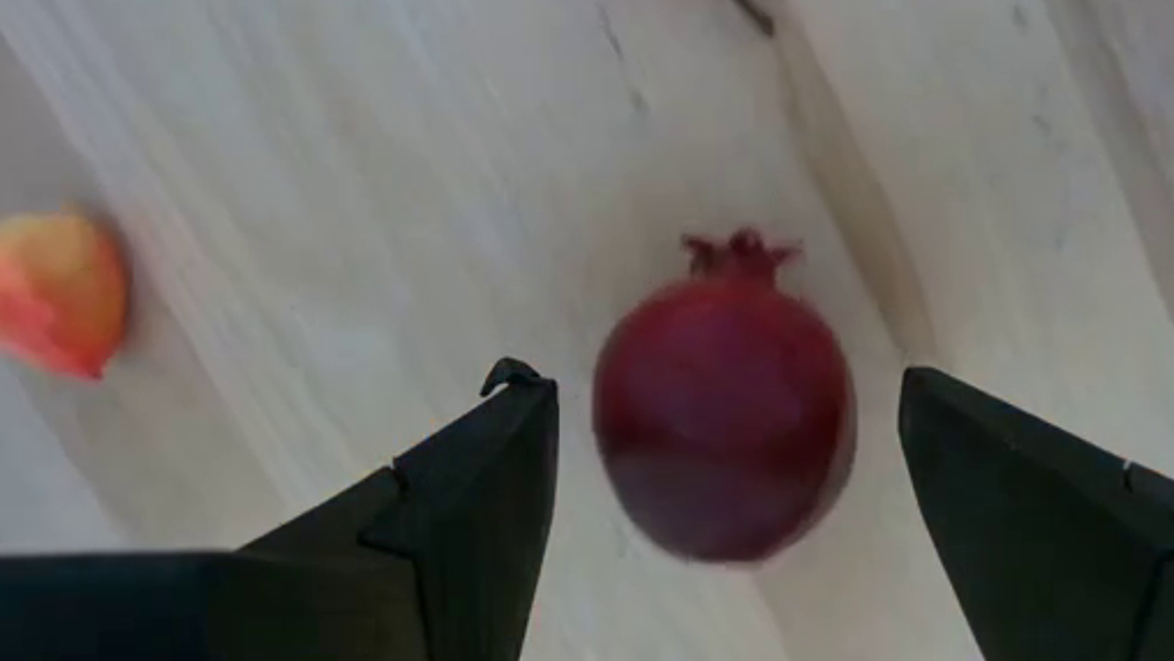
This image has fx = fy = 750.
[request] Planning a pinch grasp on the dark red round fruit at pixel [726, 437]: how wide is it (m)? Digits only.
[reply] 0.04
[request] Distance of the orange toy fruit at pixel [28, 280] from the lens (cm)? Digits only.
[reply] 14
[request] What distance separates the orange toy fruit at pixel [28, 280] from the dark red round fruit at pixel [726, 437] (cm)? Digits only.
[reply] 14
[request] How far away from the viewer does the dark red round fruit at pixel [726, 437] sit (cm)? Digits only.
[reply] 10
